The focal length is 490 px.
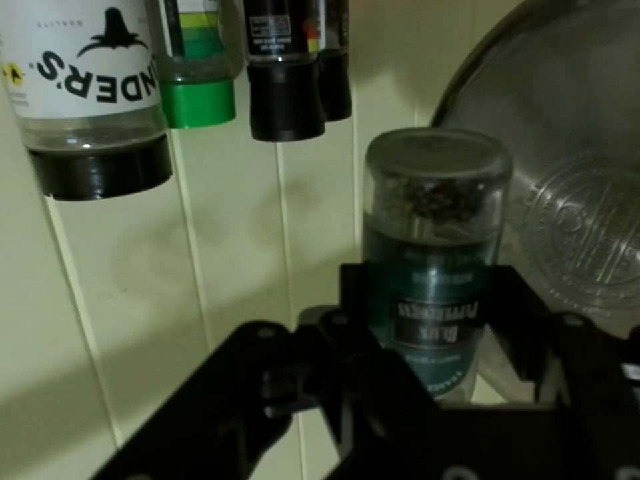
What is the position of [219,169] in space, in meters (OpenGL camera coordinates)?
(-0.073, 0.051, -0.356)

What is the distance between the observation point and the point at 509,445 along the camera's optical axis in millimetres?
85

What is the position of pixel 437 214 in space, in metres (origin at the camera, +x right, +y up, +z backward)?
(0.032, 0.007, -0.132)

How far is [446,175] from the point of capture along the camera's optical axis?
12.9 cm

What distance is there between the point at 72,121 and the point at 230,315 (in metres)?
0.216

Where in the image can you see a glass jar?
(437, 201)

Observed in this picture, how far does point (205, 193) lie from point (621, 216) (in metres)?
0.261

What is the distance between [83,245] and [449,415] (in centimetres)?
28.2

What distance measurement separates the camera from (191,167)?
34.1 centimetres

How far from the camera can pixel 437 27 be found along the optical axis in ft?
1.511

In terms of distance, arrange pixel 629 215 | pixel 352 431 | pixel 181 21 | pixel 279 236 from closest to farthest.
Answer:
pixel 352 431 → pixel 629 215 → pixel 181 21 → pixel 279 236

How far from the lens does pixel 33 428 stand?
32.3 cm

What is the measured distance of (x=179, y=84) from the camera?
0.888 ft

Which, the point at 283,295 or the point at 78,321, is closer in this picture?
the point at 78,321

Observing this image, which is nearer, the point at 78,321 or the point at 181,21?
the point at 181,21

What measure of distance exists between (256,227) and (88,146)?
0.178 meters

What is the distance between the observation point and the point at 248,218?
0.385 metres

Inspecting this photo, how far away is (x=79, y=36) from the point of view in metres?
0.208
